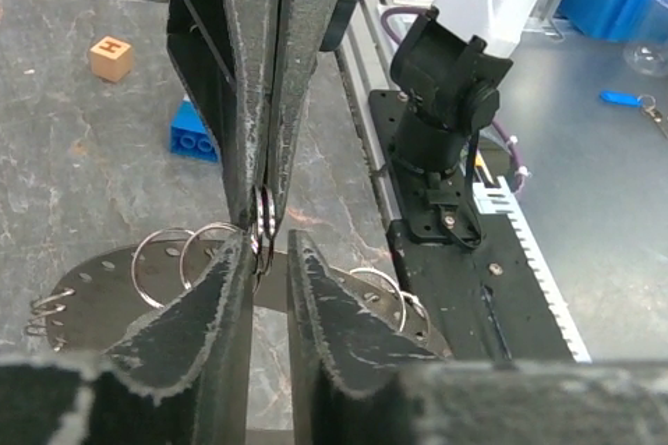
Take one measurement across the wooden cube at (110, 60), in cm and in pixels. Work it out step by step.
Real size: about 4.7 cm
Opposite edges: (110, 36), (110, 81)
Apparent size = 81 - 36 = 45 px
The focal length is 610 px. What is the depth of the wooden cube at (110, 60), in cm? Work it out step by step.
Depth = focal length * real size / apparent size = 610 * 4.7 / 45 = 63.7 cm
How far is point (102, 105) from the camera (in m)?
0.581
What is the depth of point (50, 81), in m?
0.598
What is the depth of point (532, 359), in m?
0.446
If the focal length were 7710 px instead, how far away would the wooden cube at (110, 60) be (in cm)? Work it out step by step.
Depth = focal length * real size / apparent size = 7710 * 4.7 / 45 = 805.3 cm
